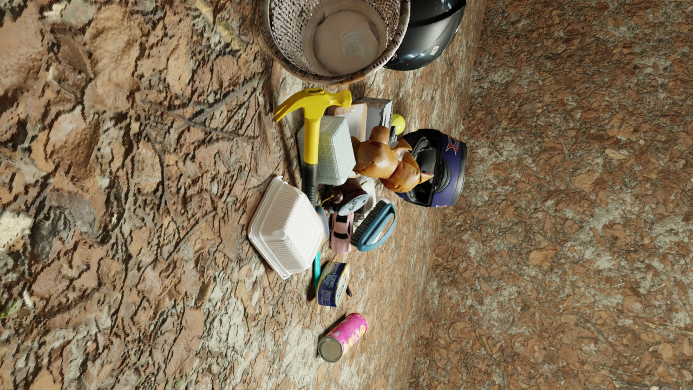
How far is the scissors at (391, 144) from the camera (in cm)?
126.1
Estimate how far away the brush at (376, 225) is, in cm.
120.1
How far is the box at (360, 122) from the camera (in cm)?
118.2
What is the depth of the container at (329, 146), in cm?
98.1
